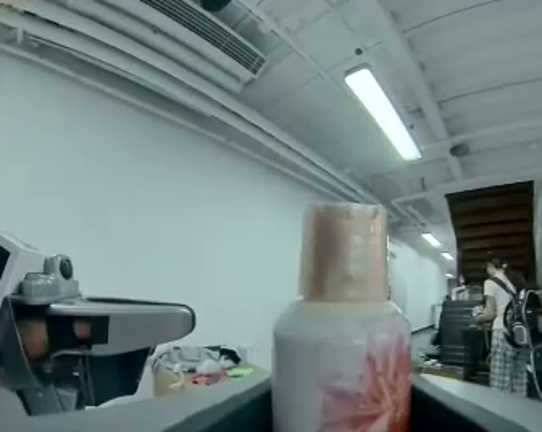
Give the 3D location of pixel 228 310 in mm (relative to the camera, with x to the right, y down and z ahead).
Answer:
(-409, 826, 2120)

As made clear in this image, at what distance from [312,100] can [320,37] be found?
25.66 inches

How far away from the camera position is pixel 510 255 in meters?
2.577

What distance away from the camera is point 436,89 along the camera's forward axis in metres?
1.661

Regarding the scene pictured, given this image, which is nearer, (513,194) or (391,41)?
(391,41)

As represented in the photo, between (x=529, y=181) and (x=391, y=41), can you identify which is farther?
(x=529, y=181)

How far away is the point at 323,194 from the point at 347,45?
1.954 meters

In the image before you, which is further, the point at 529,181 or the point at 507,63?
the point at 529,181

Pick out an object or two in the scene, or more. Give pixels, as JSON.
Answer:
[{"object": "beige cap", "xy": [346, 252]}]

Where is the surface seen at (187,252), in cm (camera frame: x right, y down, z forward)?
(-68.8, 28.4, 202.6)

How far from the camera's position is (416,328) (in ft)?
15.319

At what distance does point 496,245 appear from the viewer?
2729 mm

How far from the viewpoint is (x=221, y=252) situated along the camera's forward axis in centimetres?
221.3

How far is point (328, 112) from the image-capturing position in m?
2.277

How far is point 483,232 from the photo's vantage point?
9.217 feet

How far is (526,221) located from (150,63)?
15.310 feet

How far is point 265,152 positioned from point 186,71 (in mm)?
1149

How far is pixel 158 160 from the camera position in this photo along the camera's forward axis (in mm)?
2010
